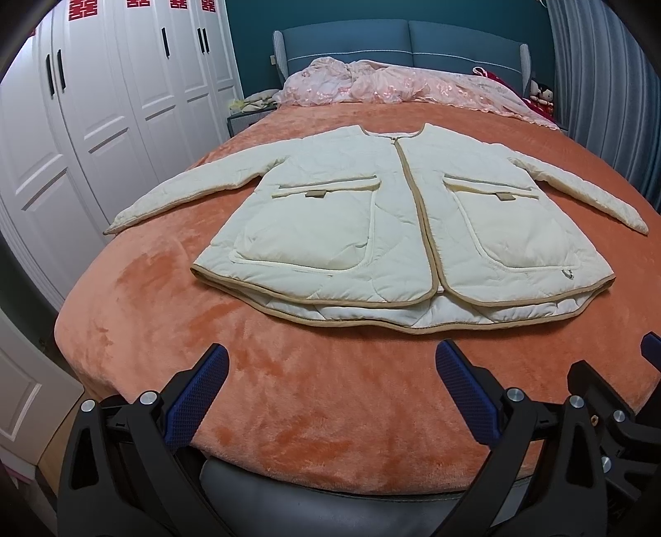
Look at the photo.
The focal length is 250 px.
Operator: i need the depth for the cream quilted jacket at (396, 231)
Round it. Say it as you would aloud.
Robot: ten inches
Operator: please estimate depth for the orange bedspread at (288, 396)
Round it. Say it as you would aloud.
Robot: six inches
Operator: Q: distance between the cream quilted jacket at (396, 231) and the orange bedspread at (288, 396)? Round it. Say it as you would aloud.
Robot: seven inches
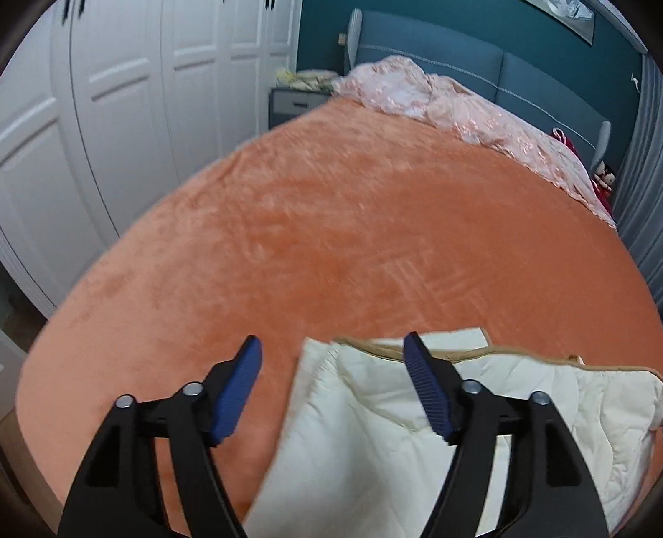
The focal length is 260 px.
Operator: i need the depth for the surface at (362, 412)
Round it. Say it as you would aloud.
Robot: seven inches
Operator: please estimate depth for the cream quilted garment at (373, 436)
Round it. Say it as you would aloud.
Robot: six inches
Operator: Q: distance between the orange bed cover at (331, 248) and the crumpled pink quilt at (457, 110)? Round it. Say it as you would aloud.
Robot: forty-one inches
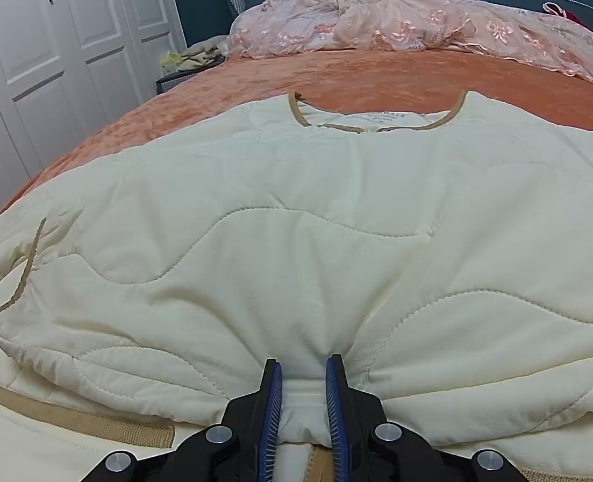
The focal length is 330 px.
Operator: i need the depth for the cream quilted jacket at (306, 229)
Round it. Say it as you would aloud.
Robot: five inches
Operator: please estimate depth for the orange bed at (359, 73)
Round it. Say it as you would aloud.
Robot: twenty-one inches
Operator: Q: distance between the orange bed at (359, 73) and the cream quilted jacket at (306, 229)? Round it. Say it as you would aloud.
Robot: twenty inches
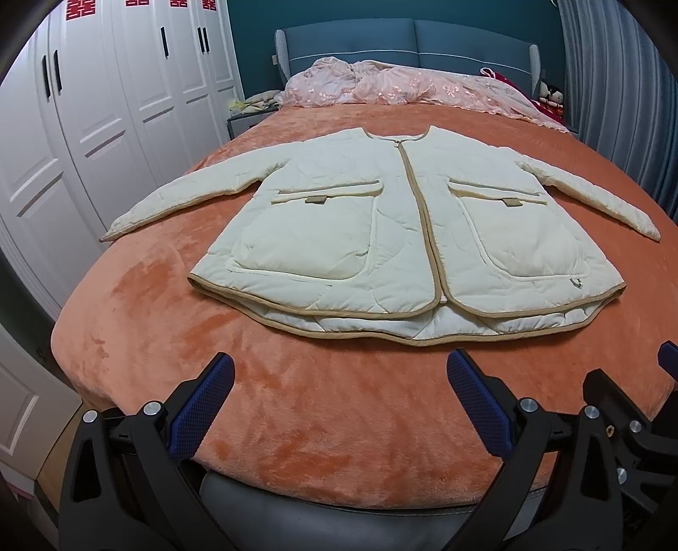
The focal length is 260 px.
Operator: i need the depth for the bed at (297, 403)
Round it. Say it as you would aloud.
Robot: six inches
Operator: please estimate depth for the surface at (350, 62)
Round it. Say it as you would aloud.
Robot: forty-nine inches
Operator: Q: distance between the bed at (297, 403) and the orange blanket at (339, 403)? Round it. Say it as you would aloud.
Robot: one inch
